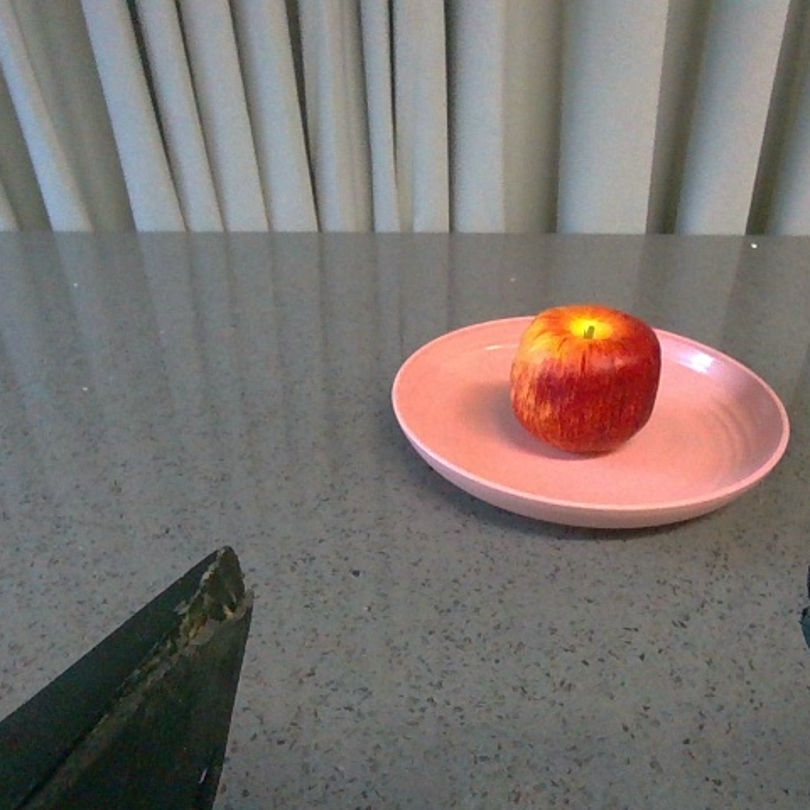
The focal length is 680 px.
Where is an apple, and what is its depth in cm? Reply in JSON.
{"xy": [586, 358], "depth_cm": 29.5}
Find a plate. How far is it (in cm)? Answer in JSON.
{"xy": [714, 437], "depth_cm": 34.3}
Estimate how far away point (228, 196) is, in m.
0.695
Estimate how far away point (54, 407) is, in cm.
38.5
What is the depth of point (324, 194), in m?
0.699
